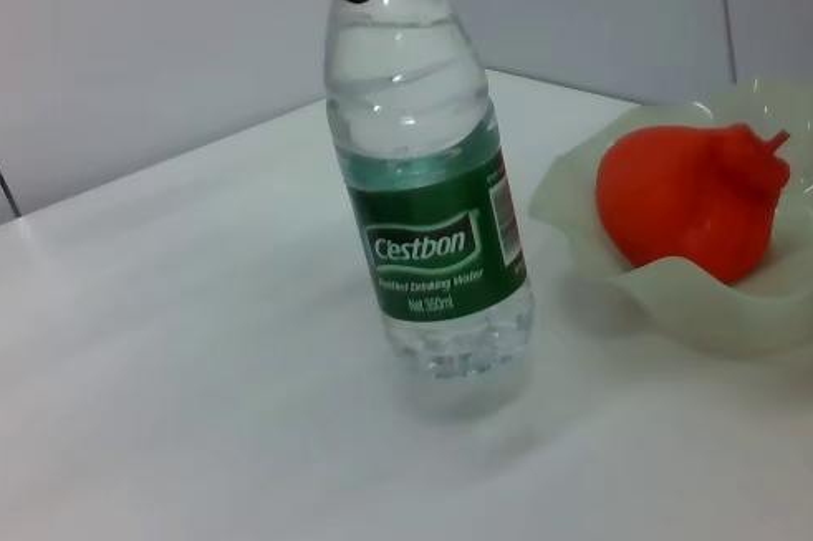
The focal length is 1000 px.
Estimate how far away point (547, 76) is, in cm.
81.4
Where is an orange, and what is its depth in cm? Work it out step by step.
Pixel: (694, 201)
Edge pixels: (598, 177), (774, 210)
Span in pixels = sqrt((774 - 598)^2 + (210 - 177)^2) = 179 px
Actual span: about 8.2 cm
Depth = focal length * actual span / span in pixels = 1000 * 8.2 / 179 = 45.8 cm
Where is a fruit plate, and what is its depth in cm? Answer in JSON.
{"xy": [777, 315], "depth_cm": 37.4}
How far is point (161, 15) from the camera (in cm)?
84.6
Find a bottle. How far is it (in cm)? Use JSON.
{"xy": [441, 234], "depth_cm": 38.0}
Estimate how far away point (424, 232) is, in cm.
37.9
